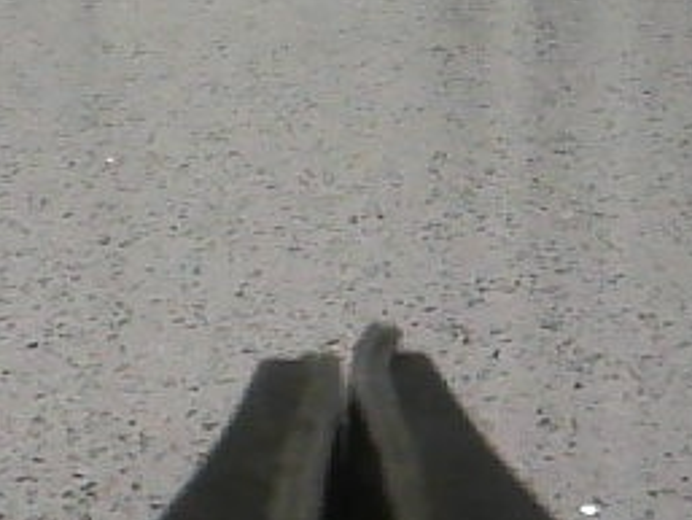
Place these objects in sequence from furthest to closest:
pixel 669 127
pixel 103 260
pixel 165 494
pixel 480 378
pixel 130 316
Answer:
1. pixel 669 127
2. pixel 103 260
3. pixel 130 316
4. pixel 480 378
5. pixel 165 494

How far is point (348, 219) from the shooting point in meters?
0.344

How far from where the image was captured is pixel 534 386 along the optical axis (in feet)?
0.899

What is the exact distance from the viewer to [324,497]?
98mm

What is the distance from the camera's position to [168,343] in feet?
0.979

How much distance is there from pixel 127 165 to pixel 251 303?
9.3 centimetres

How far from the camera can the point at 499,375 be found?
0.278 m

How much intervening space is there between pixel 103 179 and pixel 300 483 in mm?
294

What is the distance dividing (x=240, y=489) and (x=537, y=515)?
2.0 centimetres

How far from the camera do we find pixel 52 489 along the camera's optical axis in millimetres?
257

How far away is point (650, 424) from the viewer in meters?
0.261

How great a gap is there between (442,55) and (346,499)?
0.350m

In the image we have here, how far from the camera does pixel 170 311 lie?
0.311 meters

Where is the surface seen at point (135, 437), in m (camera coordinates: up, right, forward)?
(-0.035, -0.042, 0.268)

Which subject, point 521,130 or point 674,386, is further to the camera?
point 521,130

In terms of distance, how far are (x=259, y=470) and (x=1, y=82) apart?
38.3cm

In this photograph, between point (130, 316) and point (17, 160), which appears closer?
point (130, 316)

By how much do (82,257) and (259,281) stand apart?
5.0 centimetres

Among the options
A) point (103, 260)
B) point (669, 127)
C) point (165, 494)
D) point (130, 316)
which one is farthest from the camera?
point (669, 127)

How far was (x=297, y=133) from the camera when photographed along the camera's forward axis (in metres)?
0.398

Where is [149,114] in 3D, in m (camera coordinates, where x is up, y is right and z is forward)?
(0.047, -0.063, 0.420)

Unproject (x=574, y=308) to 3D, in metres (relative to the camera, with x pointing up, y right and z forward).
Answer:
(-0.011, 0.051, 0.299)

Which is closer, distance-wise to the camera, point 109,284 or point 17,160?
point 109,284
